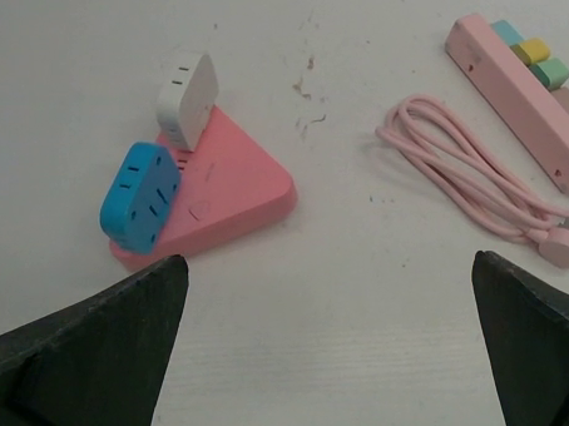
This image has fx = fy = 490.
1. Which side should the white plug located at [187, 99] be moved toward, right or left in this photo, to come in line with the gripper?
a: left b: right
b
2. is the blue plug located at [137, 207] too far away for the fingertips if they can only reach 9 cm?
a: No b: Yes
b
3. Will the fingertips stop short of the white plug located at [187, 99] if the gripper is pushed forward 40 cm?
a: Yes b: No
b
4. To get the white plug located at [187, 99] to the blue plug located at [137, 207], which way does it have to go in the frame: down or up?
a: up b: down
b
